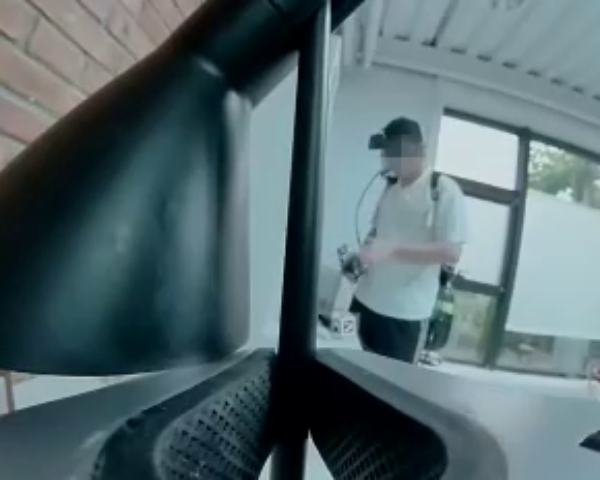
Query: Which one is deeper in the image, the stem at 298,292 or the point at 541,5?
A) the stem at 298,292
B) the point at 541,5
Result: B
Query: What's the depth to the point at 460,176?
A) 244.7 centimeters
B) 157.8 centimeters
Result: A
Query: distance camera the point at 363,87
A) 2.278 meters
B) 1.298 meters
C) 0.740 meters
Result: A
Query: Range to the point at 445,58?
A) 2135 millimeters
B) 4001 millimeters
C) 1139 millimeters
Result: A
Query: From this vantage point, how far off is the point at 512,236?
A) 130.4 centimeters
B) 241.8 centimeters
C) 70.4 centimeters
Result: B
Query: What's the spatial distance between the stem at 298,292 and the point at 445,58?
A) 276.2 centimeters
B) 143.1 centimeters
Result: A
